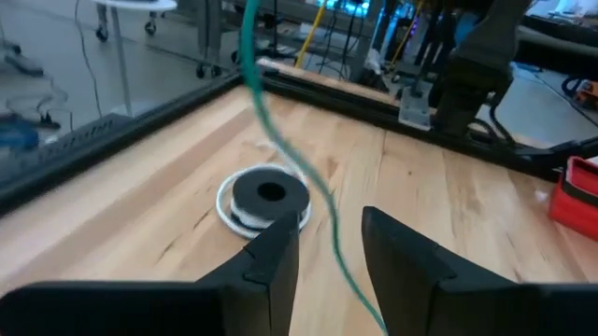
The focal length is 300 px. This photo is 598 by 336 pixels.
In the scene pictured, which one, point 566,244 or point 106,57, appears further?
point 106,57

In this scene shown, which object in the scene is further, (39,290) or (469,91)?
(469,91)

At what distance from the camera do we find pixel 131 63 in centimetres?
240.9

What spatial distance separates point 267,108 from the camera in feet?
1.57

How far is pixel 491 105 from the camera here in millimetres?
442

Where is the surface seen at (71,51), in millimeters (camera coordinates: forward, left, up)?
(2391, 1837, 953)

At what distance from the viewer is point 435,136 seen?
1.563 feet

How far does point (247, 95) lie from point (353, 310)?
1.263 feet

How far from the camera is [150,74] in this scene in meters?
2.31

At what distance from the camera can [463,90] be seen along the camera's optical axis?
0.44 metres

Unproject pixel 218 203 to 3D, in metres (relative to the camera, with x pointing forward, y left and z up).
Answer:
(0.279, 0.077, -0.031)

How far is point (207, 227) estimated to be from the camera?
262 mm

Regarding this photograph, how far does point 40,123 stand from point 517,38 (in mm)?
2002

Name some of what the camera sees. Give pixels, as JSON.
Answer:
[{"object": "black cord", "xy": [266, 198]}, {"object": "teal-green cord", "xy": [319, 179]}]

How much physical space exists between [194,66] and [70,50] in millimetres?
946

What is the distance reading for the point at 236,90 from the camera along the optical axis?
0.52 m

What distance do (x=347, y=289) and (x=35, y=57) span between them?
2913 mm

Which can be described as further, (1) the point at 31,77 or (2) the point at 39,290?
(1) the point at 31,77
